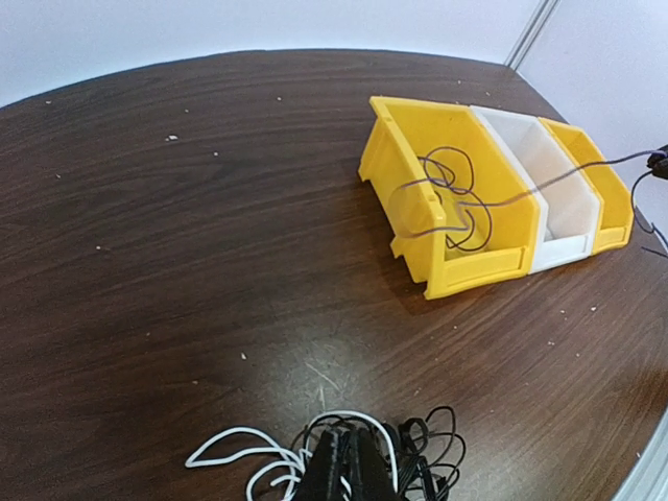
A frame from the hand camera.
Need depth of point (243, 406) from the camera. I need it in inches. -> 8.4in
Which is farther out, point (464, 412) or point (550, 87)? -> point (550, 87)
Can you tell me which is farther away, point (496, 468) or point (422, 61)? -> point (422, 61)
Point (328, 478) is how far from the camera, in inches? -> 2.6in
